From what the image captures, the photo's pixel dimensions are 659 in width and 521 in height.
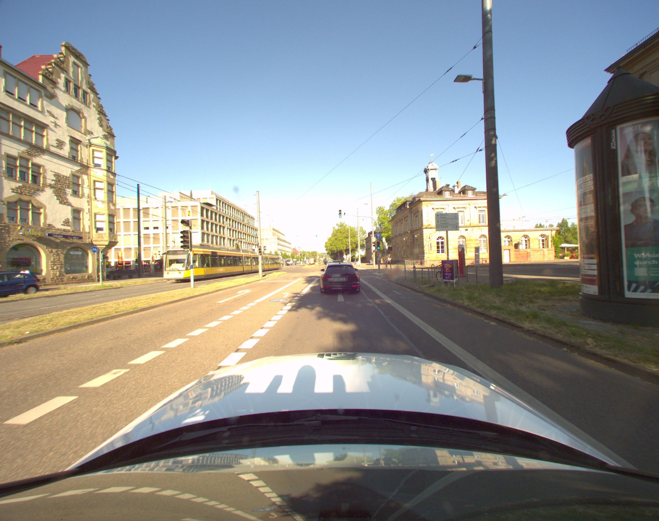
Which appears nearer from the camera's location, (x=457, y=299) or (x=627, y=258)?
(x=627, y=258)

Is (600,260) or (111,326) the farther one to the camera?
(111,326)

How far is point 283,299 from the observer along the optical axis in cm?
996

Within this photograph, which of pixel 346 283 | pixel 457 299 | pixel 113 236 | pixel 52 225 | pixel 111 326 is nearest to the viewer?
pixel 111 326

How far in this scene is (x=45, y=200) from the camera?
22.9m

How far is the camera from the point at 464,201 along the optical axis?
3850 centimetres

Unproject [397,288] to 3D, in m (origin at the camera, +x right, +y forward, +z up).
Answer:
(3.23, 12.52, -1.49)

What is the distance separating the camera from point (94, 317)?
6.46 metres

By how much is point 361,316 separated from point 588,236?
5.43 meters

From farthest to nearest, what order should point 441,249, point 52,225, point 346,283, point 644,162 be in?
point 441,249 > point 52,225 > point 346,283 > point 644,162

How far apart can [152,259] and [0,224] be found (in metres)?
50.5

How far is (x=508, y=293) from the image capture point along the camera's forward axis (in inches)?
327

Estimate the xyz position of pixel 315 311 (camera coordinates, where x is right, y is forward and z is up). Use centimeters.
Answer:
(-56, 751, -157)

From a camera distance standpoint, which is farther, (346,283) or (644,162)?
(346,283)

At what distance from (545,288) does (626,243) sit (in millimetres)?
4339

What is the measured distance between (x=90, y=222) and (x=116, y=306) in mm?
27738

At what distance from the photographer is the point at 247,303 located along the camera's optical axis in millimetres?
9109

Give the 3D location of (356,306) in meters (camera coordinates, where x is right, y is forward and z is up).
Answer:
(0.75, 8.15, -1.55)

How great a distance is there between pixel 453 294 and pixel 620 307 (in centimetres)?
400

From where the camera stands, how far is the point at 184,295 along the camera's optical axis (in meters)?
10.5

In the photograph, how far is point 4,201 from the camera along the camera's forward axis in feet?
65.9

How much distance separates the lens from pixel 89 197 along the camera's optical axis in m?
27.0

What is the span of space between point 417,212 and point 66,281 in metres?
44.6
